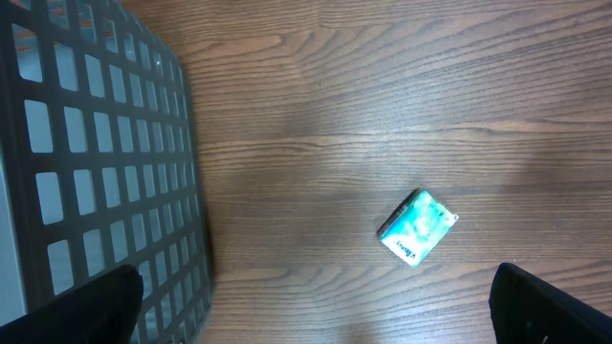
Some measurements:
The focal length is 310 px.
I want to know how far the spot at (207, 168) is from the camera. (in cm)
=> About 38.7 cm from the camera.
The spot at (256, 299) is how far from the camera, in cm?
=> 39.3 cm or so.
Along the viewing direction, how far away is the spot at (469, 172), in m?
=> Its depth is about 0.353 m.
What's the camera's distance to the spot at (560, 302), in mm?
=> 69 mm from the camera.
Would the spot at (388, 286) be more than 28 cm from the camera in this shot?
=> Yes
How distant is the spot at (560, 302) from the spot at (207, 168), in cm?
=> My estimate is 36.8 cm.
